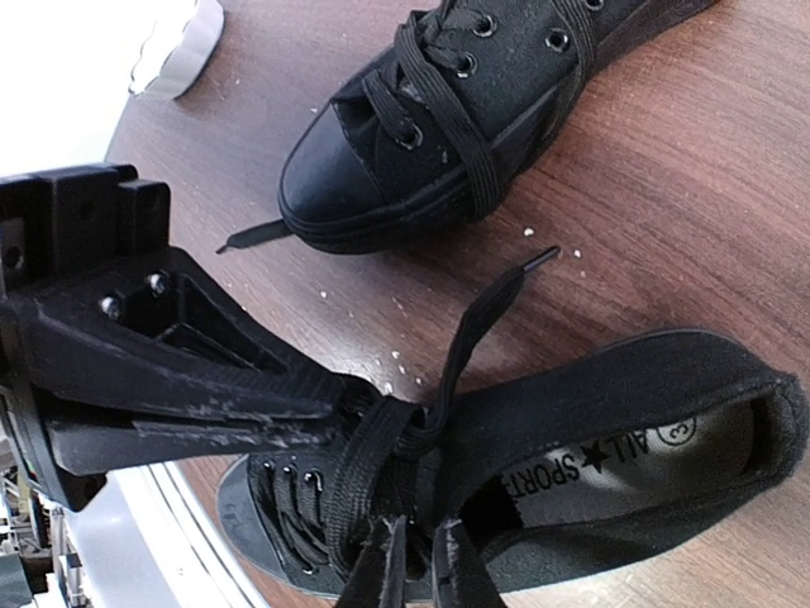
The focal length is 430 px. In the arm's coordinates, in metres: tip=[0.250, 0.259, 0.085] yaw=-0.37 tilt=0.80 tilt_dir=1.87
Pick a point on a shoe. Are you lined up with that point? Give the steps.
Shoe: at (414, 151)
Spot straight below the gripper: (493, 489)
Offset right in the image ≈ -0.017 m
Offset up in the image ≈ 0.115 m
Image right, in the arm's axes = (cos(yaw), sin(yaw)) = (cos(-0.37), sin(-0.37)) = (0.932, -0.362)
Image up, in the arm's axes = (-sin(yaw), cos(yaw)) = (0.362, 0.932)
Move = offset right × image right + offset up × image up = -0.017 × (0.932, -0.362) + 0.115 × (0.362, 0.932) = (0.026, 0.113) m
Target = tip + move = (0.250, 0.259) + (0.026, 0.113) = (0.276, 0.372) m
Length of the move = √(0.026² + 0.113²) = 0.116 m
Lined up (within 0.02 m)? 0.116 ≥ 0.02, so no
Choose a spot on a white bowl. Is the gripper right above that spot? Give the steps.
White bowl: at (186, 32)
Spot straight below the gripper: (493, 489)
Offset right in the image ≈ -0.258 m
Offset up in the image ≈ 0.345 m
Image right, in the arm's axes = (cos(yaw), sin(yaw)) = (cos(-0.37), sin(-0.37)) = (0.932, -0.362)
Image up, in the arm's axes = (-sin(yaw), cos(yaw)) = (0.362, 0.932)
Move = offset right × image right + offset up × image up = -0.258 × (0.932, -0.362) + 0.345 × (0.362, 0.932) = (-0.116, 0.415) m
Target = tip + move = (0.250, 0.259) + (-0.116, 0.415) = (0.134, 0.674) m
Length of the move = √((-0.116)² + 0.415²) = 0.431 m
Lined up (within 0.02 m)? 0.431 ≥ 0.02, so no
